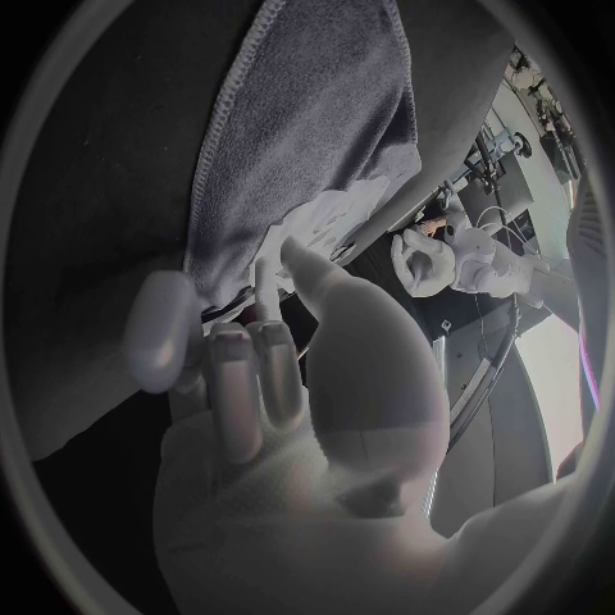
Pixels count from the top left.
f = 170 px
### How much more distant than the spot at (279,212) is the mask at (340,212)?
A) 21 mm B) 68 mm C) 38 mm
B

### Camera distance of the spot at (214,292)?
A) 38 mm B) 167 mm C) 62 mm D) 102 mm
B

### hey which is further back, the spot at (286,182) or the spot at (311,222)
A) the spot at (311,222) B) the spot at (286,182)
A

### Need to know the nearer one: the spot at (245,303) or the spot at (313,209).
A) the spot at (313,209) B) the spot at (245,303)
A

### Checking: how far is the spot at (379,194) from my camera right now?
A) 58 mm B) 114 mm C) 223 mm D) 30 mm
C

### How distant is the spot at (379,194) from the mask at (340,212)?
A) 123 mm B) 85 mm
B

